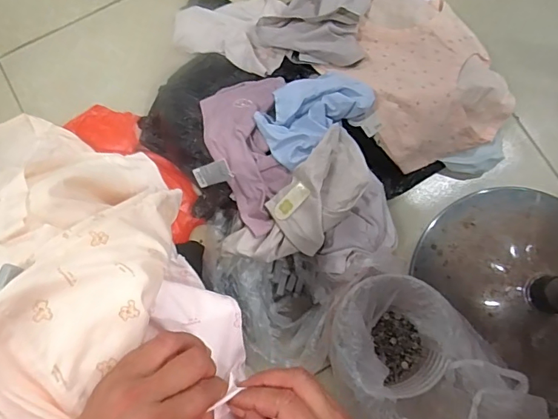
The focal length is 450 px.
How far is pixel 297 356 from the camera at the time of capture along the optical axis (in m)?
0.694

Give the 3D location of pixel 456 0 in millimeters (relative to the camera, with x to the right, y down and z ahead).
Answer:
(364, -427, 918)

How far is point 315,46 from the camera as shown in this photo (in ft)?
2.560

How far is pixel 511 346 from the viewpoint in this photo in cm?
75.9

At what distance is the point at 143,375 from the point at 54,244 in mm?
115

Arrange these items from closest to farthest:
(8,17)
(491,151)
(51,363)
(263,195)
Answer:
1. (51,363)
2. (263,195)
3. (491,151)
4. (8,17)

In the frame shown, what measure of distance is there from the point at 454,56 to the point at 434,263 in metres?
0.356

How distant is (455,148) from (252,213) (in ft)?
1.231

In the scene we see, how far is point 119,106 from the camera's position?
34.76 inches

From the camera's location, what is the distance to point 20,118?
0.867 metres

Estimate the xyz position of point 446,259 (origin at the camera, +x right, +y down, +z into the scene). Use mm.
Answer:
(290, 86, 781)

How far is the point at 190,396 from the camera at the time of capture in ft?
0.932

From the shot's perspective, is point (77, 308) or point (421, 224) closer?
point (77, 308)

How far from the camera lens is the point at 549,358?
2.469 feet

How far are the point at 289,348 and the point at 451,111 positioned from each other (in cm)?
46.8

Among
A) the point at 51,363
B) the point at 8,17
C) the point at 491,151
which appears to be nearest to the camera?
the point at 51,363

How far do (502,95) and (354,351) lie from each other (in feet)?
1.618

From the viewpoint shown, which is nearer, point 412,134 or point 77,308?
point 77,308

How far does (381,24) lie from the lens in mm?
801

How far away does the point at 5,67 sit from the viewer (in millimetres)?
897

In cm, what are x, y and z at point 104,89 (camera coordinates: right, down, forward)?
(-34.6, -23.8, 88.8)

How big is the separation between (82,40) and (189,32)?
0.223 m

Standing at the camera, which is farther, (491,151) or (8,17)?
(8,17)
